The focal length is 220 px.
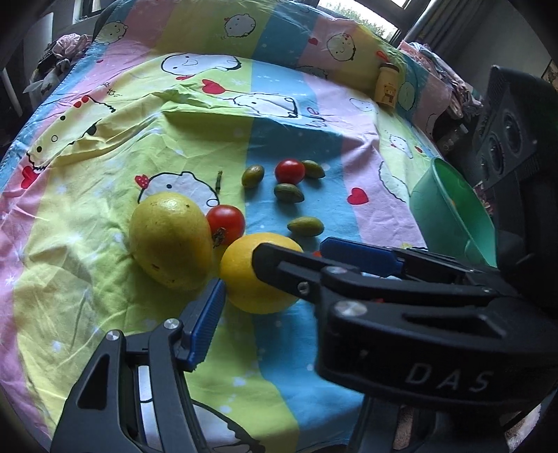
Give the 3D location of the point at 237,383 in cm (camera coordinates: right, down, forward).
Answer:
(-2.6, 9.6, 10.4)

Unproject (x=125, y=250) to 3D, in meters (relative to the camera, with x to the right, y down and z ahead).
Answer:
(-0.098, 0.014, 0.110)

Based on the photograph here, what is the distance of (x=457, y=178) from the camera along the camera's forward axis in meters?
0.28

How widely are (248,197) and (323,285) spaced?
14.8 cm

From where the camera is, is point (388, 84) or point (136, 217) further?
point (388, 84)

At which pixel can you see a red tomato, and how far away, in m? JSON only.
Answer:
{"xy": [226, 223], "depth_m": 0.149}

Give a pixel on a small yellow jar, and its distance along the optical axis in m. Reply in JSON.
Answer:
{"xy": [387, 85], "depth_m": 0.443}

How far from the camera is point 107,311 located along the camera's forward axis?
0.09 m

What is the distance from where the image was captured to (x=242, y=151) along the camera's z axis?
21.7 cm

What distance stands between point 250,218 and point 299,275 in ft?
0.39

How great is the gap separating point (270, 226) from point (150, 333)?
13.8cm

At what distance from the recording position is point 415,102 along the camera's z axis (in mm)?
555

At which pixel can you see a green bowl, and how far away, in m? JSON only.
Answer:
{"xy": [450, 208], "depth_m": 0.185}

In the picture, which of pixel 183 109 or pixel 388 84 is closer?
pixel 183 109

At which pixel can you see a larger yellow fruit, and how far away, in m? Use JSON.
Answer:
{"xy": [171, 240], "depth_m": 0.106}

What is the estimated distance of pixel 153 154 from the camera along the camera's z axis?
0.15m

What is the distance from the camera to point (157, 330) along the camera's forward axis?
0.220 feet

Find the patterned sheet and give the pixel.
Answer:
(296, 118)

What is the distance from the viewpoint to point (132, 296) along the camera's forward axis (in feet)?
0.35

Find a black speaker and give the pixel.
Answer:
(505, 139)

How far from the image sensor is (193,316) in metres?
0.08

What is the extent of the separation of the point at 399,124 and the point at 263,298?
1.899 feet

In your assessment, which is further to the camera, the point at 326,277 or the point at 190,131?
the point at 190,131
